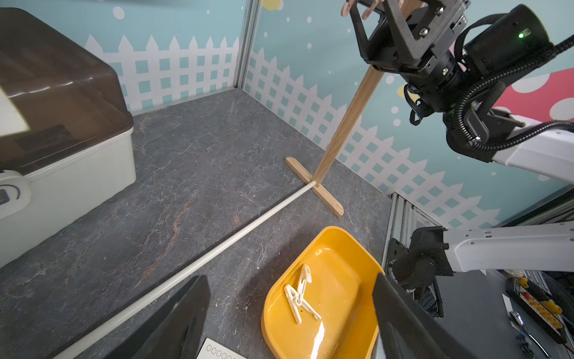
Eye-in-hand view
What is the full left/right, up/down, forward/back move of the jaws toward the white clothespin at pixel x=294, y=294?
=> 0.8 centimetres right; 25.4 centimetres down; 16.6 centimetres forward
